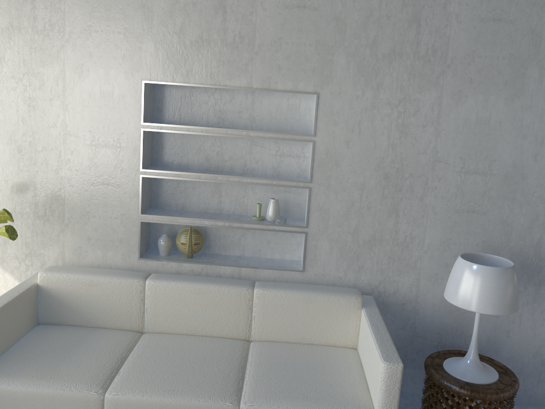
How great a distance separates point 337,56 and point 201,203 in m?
1.15

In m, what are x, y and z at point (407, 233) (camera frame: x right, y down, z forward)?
(0.74, 0.16, 2.89)

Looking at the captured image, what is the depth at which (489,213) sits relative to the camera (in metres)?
2.85

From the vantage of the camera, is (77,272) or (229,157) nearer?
(77,272)

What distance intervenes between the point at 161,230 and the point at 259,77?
1.09 metres

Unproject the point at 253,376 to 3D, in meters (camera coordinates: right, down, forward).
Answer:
(-0.09, 0.78, 2.40)

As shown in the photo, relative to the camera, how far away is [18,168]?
114 inches

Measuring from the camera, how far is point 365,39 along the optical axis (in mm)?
2705

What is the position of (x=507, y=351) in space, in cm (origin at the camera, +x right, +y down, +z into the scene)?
(134, 84, 299)

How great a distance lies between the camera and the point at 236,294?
2.73 metres

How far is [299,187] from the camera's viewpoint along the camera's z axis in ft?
9.36

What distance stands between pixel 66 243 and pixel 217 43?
139 centimetres

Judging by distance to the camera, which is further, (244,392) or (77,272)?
(77,272)

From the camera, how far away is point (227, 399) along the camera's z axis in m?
2.21

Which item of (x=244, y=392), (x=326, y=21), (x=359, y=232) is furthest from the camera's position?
(x=359, y=232)

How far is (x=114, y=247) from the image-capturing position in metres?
2.95

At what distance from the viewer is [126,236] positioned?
2941mm

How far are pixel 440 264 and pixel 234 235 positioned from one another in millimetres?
1190

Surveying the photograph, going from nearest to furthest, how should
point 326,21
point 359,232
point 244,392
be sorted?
point 244,392 → point 326,21 → point 359,232

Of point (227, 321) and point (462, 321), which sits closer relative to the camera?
point (227, 321)

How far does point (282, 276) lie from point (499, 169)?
1.31 metres

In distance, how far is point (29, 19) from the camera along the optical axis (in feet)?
8.99

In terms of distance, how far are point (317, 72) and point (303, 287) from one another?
3.72ft
